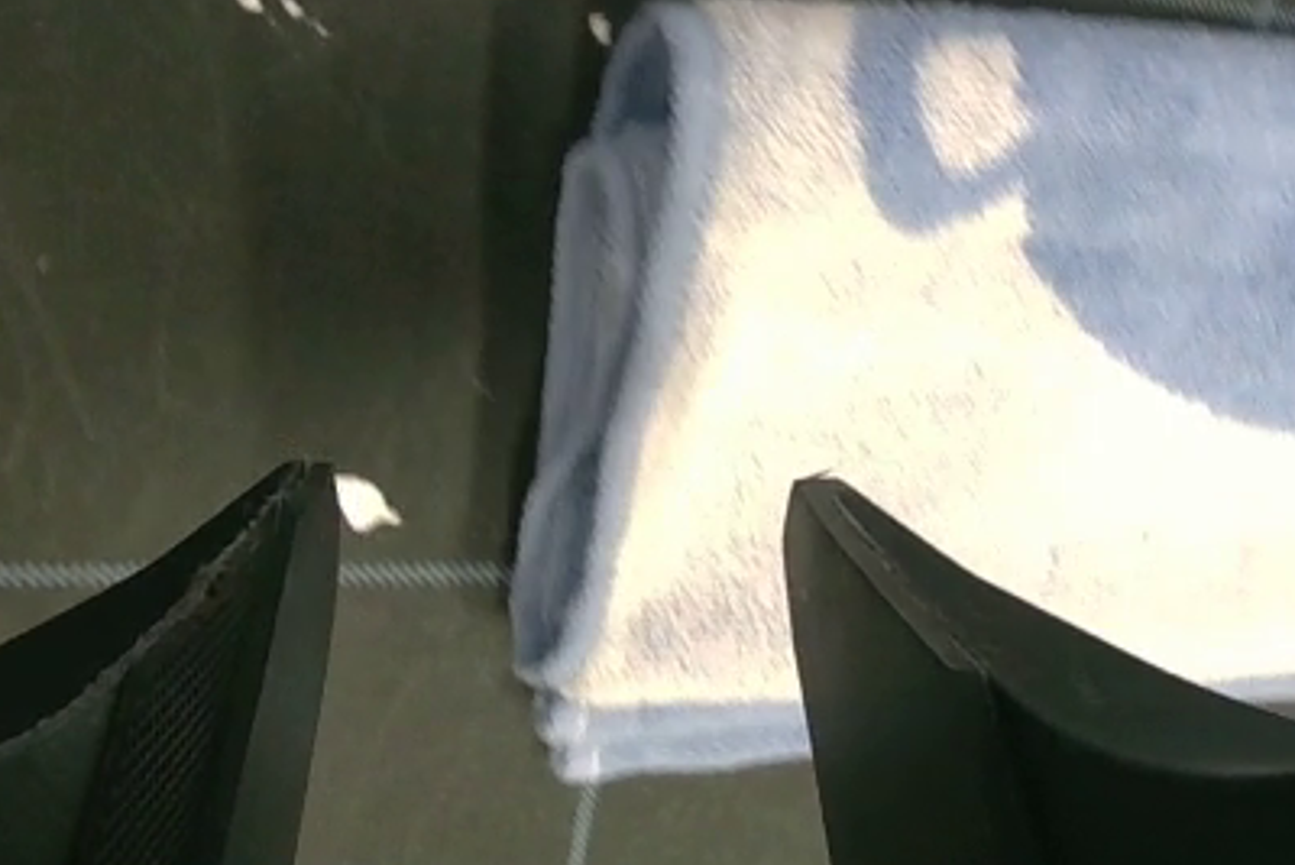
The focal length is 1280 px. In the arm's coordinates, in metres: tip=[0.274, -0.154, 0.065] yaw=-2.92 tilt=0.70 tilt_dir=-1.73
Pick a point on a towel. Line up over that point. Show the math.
Towel: at (1202, 328)
Where the gripper would land: (462, 386)
Error right in the picture ≈ 0.121 m
Error up in the picture ≈ 0.006 m
Picture right, in the arm's axes = (cos(yaw), sin(yaw)) = (cos(-2.92), sin(-2.92)) = (-0.976, -0.220)
Picture up, in the arm's axes = (-sin(yaw), cos(yaw)) = (0.220, -0.976)
Move = error right · picture right + error up · picture up = 0.121 · (-0.976, -0.220) + 0.006 · (0.220, -0.976) = (-0.117, -0.032) m
New position = tip + move = (0.274, -0.154) + (-0.117, -0.032) = (0.157, -0.186) m
Length of the move = √((-0.117)² + (-0.032)²) = 0.121 m
Already lined up (within 0.02 m)? 0.121 ≥ 0.02, so no
